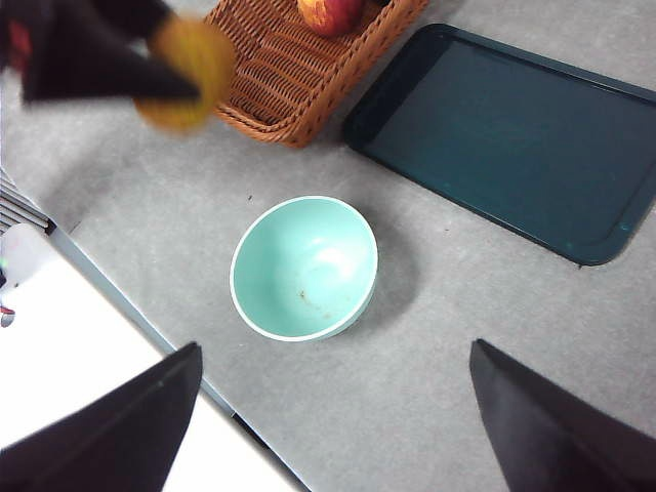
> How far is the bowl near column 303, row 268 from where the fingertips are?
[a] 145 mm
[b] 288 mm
b
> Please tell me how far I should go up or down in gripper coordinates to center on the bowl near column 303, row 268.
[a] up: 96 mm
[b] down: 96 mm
b
